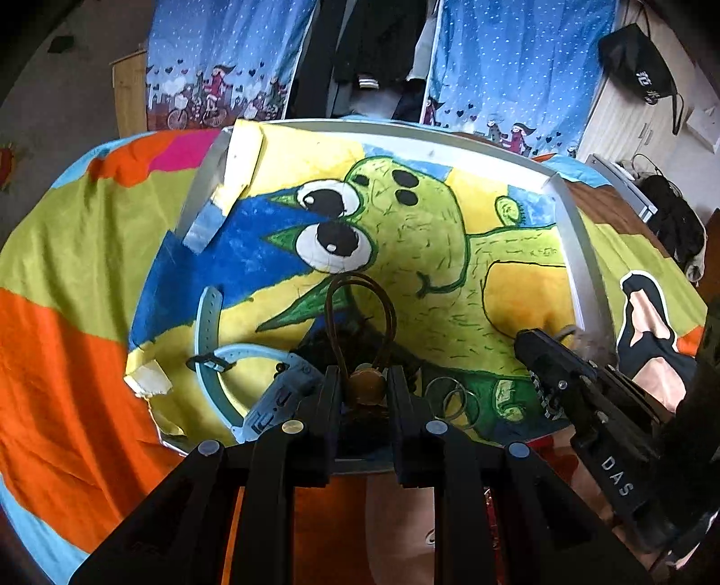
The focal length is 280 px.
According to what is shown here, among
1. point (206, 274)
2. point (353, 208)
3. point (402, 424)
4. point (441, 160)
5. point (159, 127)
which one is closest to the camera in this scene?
point (402, 424)

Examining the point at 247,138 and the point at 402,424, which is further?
the point at 247,138

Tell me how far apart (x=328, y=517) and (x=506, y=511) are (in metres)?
0.134

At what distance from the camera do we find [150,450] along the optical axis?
0.120 metres

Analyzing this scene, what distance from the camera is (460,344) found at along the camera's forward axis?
0.183m

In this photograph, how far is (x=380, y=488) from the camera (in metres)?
0.150

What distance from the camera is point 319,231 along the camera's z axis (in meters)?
0.196

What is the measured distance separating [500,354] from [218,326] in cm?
19.9

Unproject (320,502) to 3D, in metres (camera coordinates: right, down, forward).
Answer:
(-0.026, 0.126, 0.140)

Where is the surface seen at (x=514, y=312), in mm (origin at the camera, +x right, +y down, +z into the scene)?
(122, 8, 197)

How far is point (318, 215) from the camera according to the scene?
20.1cm

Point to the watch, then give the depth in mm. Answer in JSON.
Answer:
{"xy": [252, 383], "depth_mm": 155}

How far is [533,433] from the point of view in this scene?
150mm

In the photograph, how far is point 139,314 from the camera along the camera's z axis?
0.116 meters

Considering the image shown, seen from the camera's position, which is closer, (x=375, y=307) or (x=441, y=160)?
(x=375, y=307)

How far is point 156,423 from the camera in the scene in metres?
0.106

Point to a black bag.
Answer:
(639, 63)

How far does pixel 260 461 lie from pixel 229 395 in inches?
4.10

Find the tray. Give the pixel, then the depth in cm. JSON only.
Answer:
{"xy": [580, 252], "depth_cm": 21.2}

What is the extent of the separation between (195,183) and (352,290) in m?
0.144

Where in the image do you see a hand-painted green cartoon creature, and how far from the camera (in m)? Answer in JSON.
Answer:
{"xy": [404, 234], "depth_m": 0.205}
